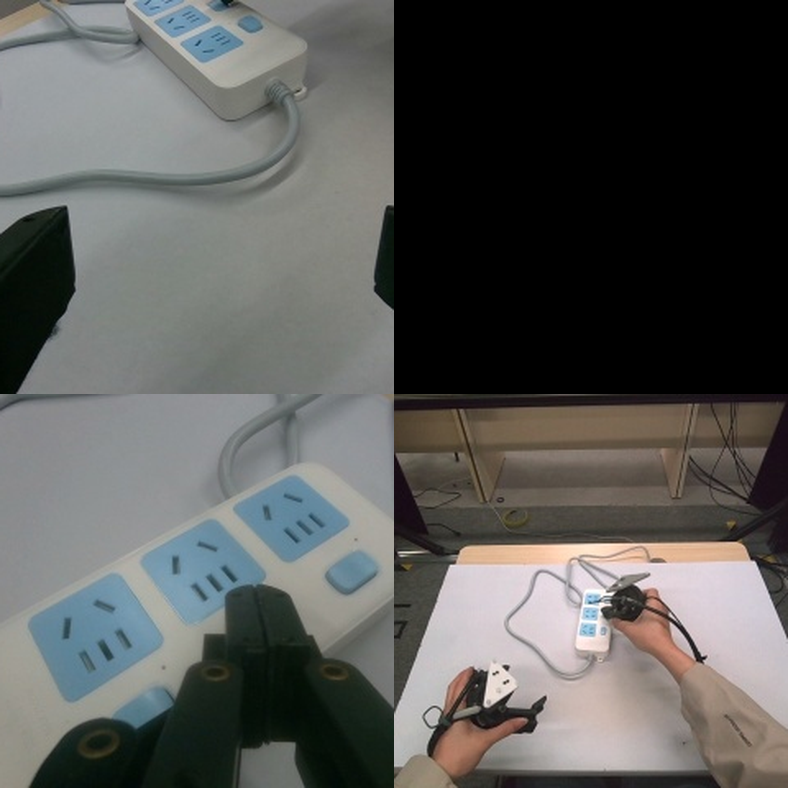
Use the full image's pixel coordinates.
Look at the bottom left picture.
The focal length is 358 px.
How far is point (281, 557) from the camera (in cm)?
13.0
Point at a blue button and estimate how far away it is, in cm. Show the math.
Pixel: (352, 572)
Endpoints: (341, 558), (362, 586)
Size in pixels = √((362 − 341)² + (586 − 558)²) = 35 px
Physical size ≈ 1.2 cm
Depth = focal length × physical size ÷ size in pixels = 358 × 1.2 ÷ 35 = 12.3 cm
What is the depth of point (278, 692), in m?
0.078
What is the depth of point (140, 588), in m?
0.123
